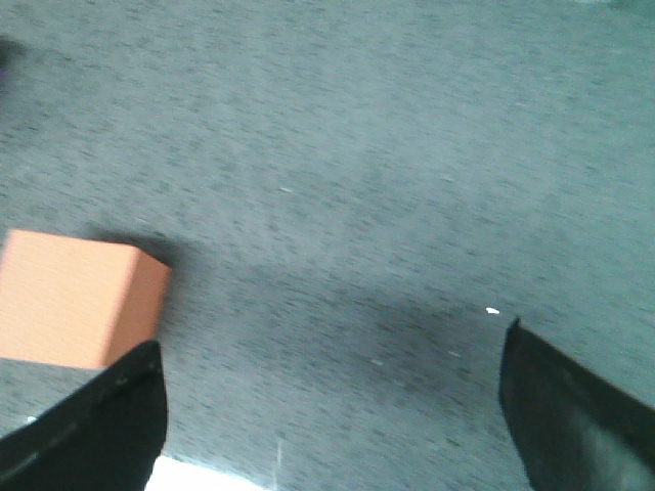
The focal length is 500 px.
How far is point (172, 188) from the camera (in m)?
0.315
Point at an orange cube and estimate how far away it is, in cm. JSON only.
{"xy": [80, 301], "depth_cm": 23.4}
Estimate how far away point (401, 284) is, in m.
0.307
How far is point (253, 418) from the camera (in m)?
0.283
